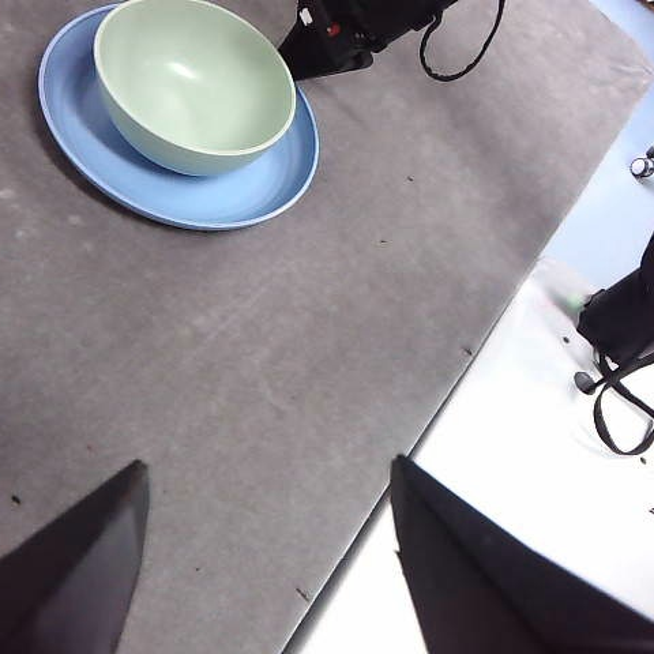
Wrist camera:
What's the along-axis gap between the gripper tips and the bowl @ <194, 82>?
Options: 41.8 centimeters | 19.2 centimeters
41.8 centimeters
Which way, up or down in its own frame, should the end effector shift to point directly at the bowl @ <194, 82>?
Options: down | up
up
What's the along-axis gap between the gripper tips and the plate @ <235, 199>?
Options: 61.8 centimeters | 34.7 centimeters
34.7 centimeters
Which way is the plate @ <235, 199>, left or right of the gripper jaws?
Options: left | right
left
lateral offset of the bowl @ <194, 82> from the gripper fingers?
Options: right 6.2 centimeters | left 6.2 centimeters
left 6.2 centimeters
